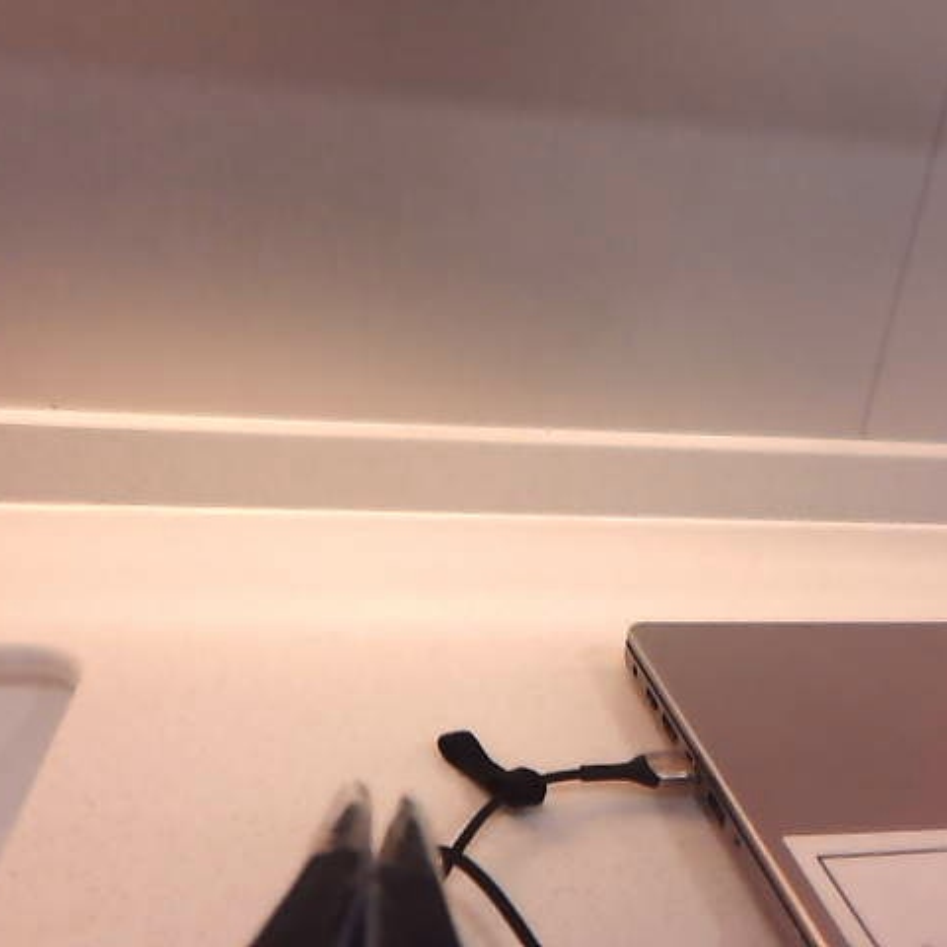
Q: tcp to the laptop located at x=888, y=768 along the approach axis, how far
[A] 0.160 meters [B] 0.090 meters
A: [A] 0.160 meters
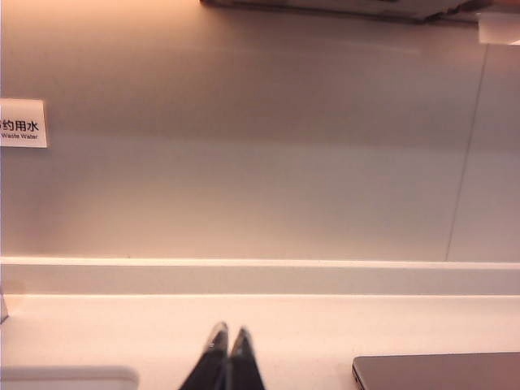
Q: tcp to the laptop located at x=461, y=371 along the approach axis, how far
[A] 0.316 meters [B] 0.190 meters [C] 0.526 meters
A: [B] 0.190 meters
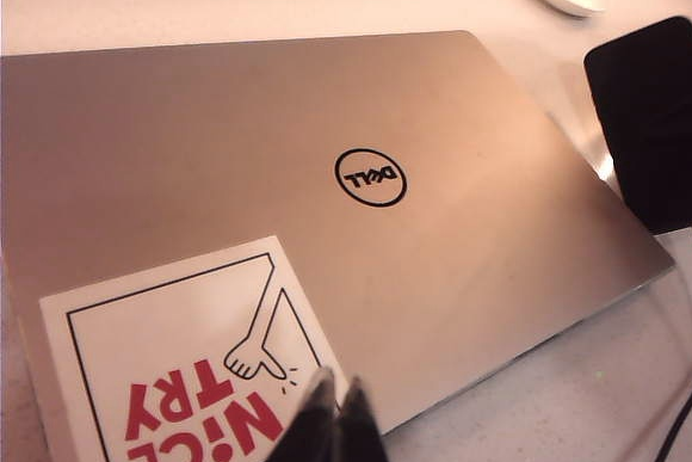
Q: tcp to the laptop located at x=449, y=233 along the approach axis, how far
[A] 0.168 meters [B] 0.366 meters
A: [A] 0.168 meters
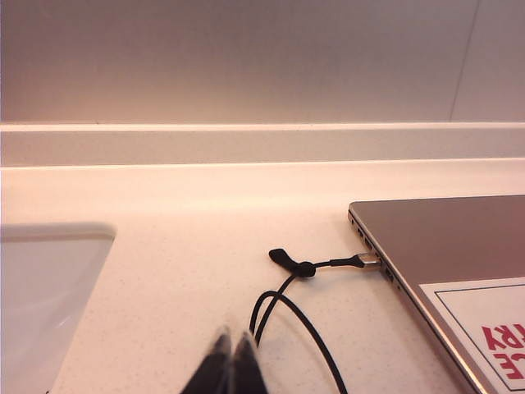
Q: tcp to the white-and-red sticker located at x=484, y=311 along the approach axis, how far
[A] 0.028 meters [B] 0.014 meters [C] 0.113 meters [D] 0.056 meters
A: [C] 0.113 meters
